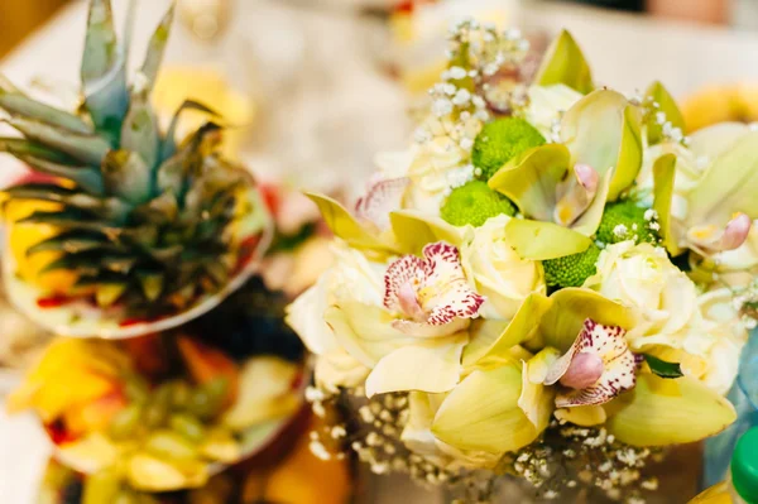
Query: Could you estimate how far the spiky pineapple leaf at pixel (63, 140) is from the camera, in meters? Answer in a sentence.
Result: In this image, the depth of the spiky pineapple leaf at pixel (63, 140) is roughly 0.567 meters.
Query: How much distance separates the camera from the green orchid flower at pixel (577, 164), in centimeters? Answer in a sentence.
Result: The distance from the camera to the green orchid flower at pixel (577, 164) is 48.9 centimeters.
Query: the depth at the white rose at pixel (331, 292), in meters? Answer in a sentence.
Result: In camera coordinates, the white rose at pixel (331, 292) has a depth of 0.513 meters.
